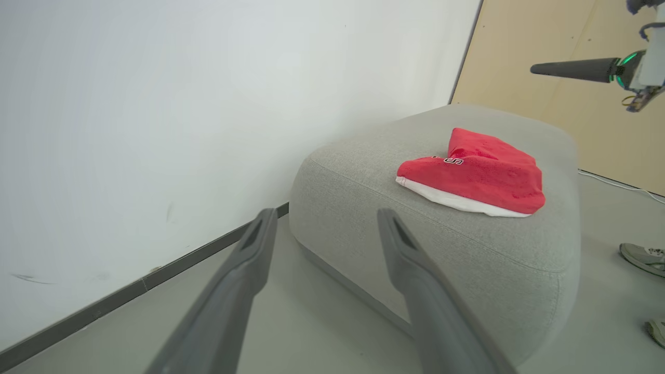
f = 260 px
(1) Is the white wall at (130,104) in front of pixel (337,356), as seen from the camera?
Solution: Yes.
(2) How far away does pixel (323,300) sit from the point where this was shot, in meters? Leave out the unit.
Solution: 0.624
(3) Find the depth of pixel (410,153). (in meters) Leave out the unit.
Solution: 0.536
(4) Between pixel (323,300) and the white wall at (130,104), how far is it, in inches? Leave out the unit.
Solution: 22.9
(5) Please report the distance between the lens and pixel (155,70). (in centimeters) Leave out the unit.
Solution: 44.6
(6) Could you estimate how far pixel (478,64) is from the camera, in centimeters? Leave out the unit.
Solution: 149.2
